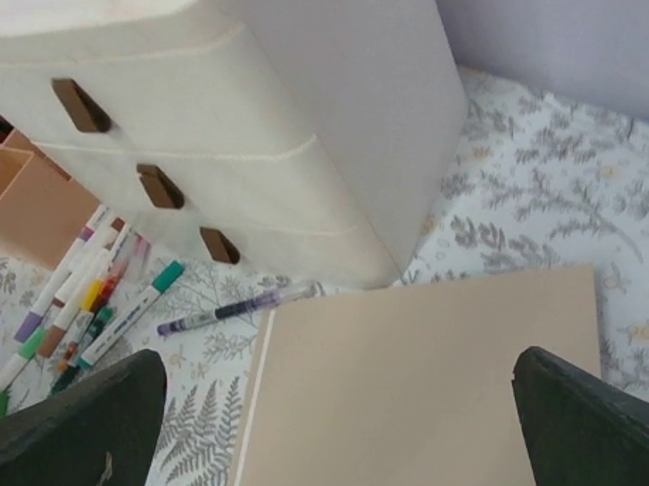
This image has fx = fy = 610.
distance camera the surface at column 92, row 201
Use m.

0.660

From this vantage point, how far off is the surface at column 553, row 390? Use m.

0.120

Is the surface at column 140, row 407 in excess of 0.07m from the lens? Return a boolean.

true

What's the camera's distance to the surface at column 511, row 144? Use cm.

47.7

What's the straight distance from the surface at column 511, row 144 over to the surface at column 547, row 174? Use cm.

4.4

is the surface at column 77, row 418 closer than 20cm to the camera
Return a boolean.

true

